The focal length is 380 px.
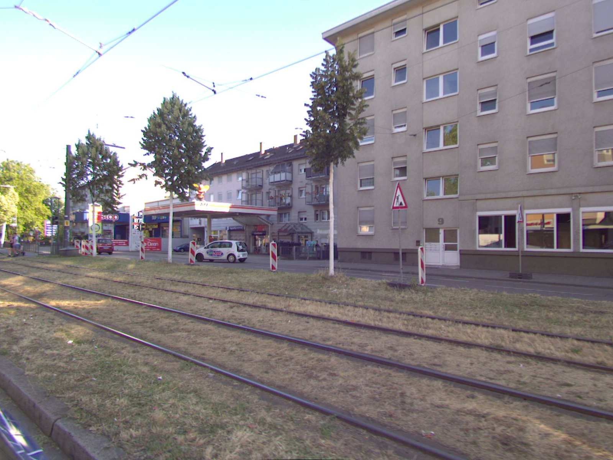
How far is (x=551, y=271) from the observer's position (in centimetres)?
1699

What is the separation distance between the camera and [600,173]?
15.8 metres

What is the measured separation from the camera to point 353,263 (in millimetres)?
23775

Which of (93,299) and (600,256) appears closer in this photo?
(93,299)

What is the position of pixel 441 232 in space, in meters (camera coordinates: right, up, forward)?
(7.21, -0.11, 20.36)

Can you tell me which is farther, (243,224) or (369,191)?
(243,224)

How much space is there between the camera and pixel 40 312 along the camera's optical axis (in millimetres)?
7781

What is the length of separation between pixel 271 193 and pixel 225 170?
1423cm

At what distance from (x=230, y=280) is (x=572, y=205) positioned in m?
14.8

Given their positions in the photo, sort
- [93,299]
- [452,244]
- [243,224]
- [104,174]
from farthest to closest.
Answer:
[243,224] → [104,174] → [452,244] → [93,299]

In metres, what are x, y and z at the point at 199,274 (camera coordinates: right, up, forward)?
(-4.38, -1.75, 15.59)

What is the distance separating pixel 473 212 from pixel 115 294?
53.5 ft

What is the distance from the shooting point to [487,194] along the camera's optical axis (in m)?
18.7

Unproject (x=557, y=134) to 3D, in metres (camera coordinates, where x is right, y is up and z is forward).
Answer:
(11.16, 4.13, 16.95)

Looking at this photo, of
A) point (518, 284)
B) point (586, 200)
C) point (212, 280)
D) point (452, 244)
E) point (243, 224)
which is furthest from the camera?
point (243, 224)

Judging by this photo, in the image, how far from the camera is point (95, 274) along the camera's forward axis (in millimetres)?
16737

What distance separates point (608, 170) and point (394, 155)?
9895 millimetres

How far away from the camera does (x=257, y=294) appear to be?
10.8 metres

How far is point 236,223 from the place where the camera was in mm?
52943

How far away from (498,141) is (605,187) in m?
4.77

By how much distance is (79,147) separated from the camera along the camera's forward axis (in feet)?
80.5

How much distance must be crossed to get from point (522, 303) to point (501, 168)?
37.9 feet

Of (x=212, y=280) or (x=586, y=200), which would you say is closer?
(x=212, y=280)
